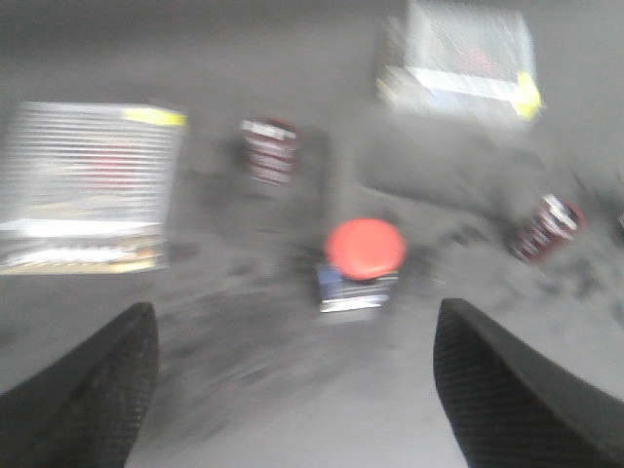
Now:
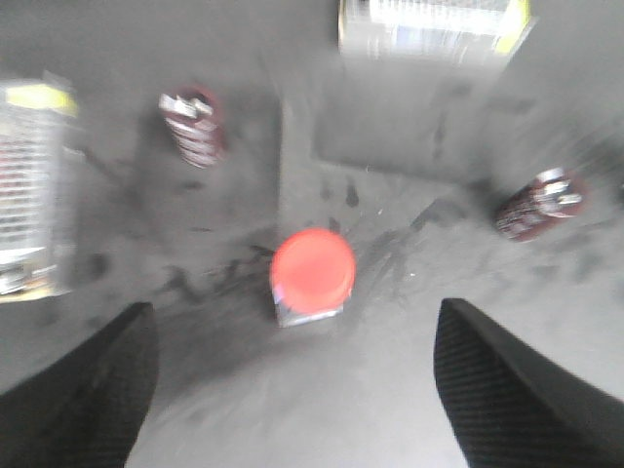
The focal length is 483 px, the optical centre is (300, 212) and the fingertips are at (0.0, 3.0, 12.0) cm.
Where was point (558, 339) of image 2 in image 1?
[561, 345]
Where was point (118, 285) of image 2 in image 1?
[198, 267]
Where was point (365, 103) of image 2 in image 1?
[406, 147]
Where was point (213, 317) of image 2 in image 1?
[271, 299]
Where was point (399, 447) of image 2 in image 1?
[421, 419]
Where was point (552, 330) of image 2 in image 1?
[556, 336]
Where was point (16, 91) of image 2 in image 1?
[133, 110]
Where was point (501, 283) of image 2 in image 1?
[514, 294]
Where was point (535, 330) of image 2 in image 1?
[542, 335]
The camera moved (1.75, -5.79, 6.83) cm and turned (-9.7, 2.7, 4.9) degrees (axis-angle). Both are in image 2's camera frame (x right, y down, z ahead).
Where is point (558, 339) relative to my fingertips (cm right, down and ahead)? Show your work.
Match in image 1: (561, 345)
Lens distortion: small
Corrected for the turn = (561, 345) rotated by (9.7, -2.7, -4.9) degrees = (532, 238)
Parallax in y = 238 - 339 = -101 px
Pixels from centre = 238 - 212 = 26 px
Depth = (focal length * move down - pixels from centre * move ahead) / parallax = (483 * (-5.79) - 26 * 6.83) / (-101) = (-2796.57 - 177.58) / (-101) = -2974.15 / (-101) = 29.4 cm
Right of the camera: about 15.5 cm
Down from the camera: about 7.7 cm
From the fingertips = (right, down, depth) - fingertips = (15.5, 7.7, 29.4) - (0.0, 3.0, 12.0) = (15.5, 4.7, 17.4) cm
Between the fingers? no
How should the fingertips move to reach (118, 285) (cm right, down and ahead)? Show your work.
Match in image 1: (198, 267)
Lens distortion: small
Corrected for the turn = (198, 267) rotated by (9.7, -2.7, -4.9) degrees = (176, 195)
Parallax in y = 195 - 285 = -90 px
Pixels from centre = 195 - 212 = -17 px
Depth = (focal length * move down - pixels from centre * move ahead) / parallax = (483 * (-5.79) - (-17) * 6.83) / (-90) = (-2796.57 - (-116.11)) / (-90) = -2680.46 / (-90) = 29.8 cm
Right of the camera: about -11.1 cm
Down from the camera: about 4.4 cm
From the fingertips = (right, down, depth) - fingertips = (-11.1, 4.4, 29.8) - (0.0, 3.0, 12.0) = (-11.1, 1.4, 17.8) cm
Between the fingers? no
